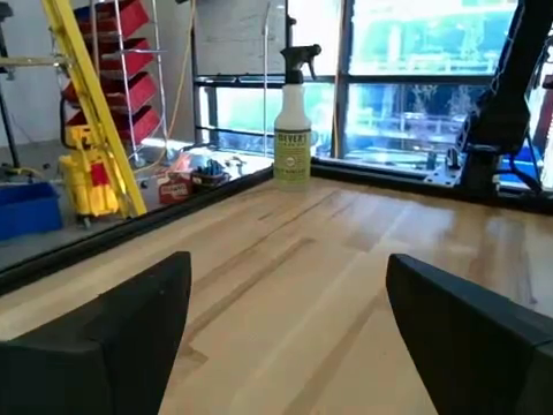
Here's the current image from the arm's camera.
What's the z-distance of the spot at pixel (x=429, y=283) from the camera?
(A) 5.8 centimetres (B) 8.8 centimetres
B

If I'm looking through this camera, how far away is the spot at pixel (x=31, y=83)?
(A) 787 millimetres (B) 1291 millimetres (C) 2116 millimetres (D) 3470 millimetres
D

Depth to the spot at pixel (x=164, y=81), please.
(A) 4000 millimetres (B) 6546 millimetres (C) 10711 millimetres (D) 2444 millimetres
A

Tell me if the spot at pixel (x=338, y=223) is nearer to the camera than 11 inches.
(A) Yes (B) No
B

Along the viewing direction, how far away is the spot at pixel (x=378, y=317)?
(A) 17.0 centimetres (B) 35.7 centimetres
B

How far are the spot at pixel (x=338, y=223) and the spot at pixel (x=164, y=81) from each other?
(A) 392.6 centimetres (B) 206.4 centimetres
A

